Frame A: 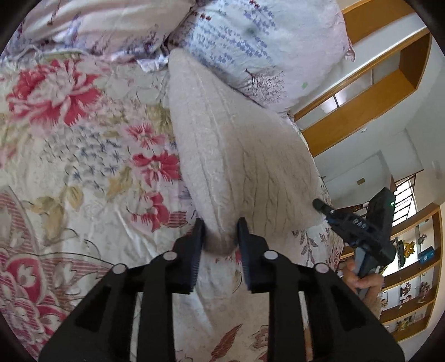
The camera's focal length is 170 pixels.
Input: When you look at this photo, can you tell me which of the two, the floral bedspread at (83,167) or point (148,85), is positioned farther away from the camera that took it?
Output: Point (148,85).
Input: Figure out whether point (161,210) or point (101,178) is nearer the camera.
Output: Point (101,178).
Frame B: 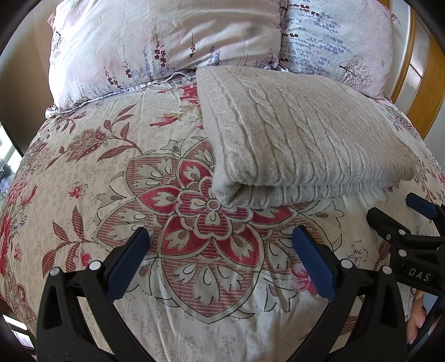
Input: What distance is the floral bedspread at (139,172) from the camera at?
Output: 144 millimeters.
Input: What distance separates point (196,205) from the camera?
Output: 123 millimeters.
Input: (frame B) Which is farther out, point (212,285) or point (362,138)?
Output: Point (362,138).
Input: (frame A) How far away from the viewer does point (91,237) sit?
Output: 80 millimeters.
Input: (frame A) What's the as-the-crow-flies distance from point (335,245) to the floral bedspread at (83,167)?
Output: 553 millimeters.
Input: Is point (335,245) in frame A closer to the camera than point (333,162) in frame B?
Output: No.
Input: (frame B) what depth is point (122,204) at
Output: 124 millimeters.
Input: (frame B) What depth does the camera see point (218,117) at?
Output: 107 millimeters.
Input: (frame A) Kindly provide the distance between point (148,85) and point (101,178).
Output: 132 millimeters.
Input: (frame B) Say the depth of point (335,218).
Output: 115 millimeters.
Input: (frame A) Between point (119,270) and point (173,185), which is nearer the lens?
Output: Point (119,270).
